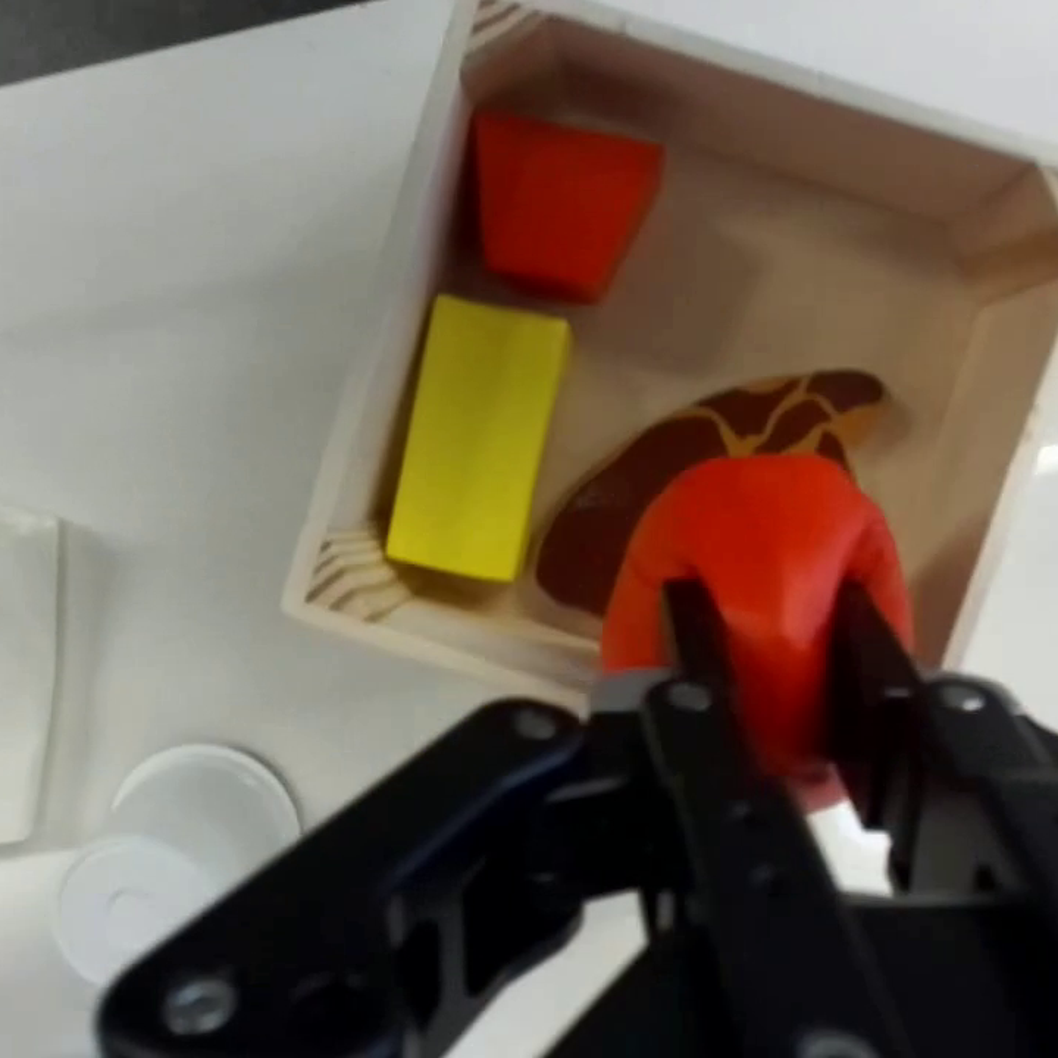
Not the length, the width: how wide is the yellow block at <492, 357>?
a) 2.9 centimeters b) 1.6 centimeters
a
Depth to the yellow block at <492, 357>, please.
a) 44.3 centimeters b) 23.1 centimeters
b
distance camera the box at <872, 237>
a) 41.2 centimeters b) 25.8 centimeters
b
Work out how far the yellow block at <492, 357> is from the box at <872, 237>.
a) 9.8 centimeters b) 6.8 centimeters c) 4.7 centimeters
a
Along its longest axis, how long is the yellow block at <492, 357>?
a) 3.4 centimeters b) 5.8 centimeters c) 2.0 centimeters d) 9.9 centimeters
b
